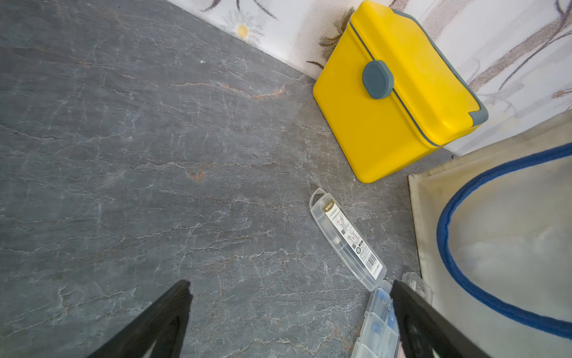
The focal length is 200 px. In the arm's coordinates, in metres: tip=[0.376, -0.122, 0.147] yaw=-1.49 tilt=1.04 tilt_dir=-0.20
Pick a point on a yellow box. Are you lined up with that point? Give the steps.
Yellow box: at (427, 108)
Going straight down, the gripper lands at: (233, 293)
Error right in the image ≈ 0.163 m
Error up in the image ≈ 0.170 m
Image right, in the arm's axes = (cos(yaw), sin(yaw)) = (cos(-1.49), sin(-1.49)) = (0.081, -0.997)
Image up, in the arm's axes = (-sin(yaw), cos(yaw)) = (0.997, 0.081)
Move = error right · image right + error up · image up = 0.163 · (0.081, -0.997) + 0.170 · (0.997, 0.081) = (0.183, -0.149) m
Target = tip + move = (0.376, -0.122) + (0.183, -0.149) = (0.559, -0.271) m
Length of the move = √(0.183² + (-0.149)²) = 0.236 m
Lined up (within 0.02 m)? 0.236 ≥ 0.02, so no
